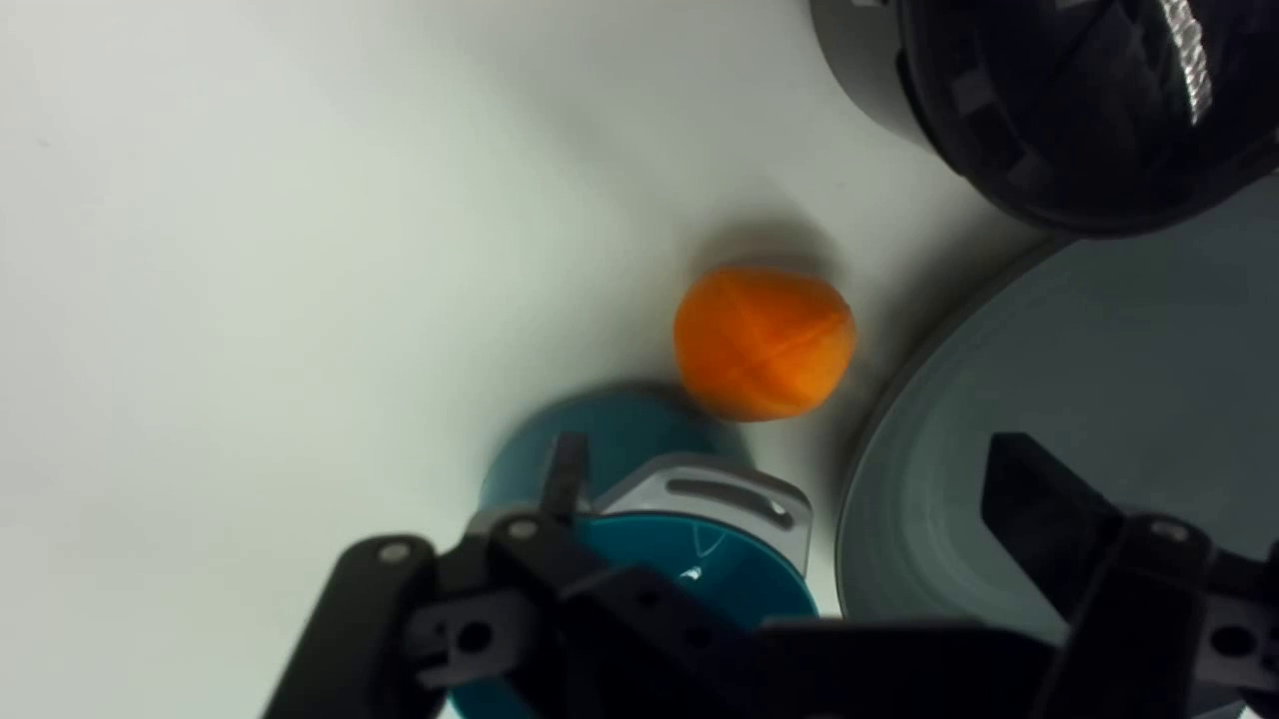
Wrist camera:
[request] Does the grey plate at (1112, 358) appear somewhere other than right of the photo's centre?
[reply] No.
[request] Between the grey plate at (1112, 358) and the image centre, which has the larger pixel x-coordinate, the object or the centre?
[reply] The object.
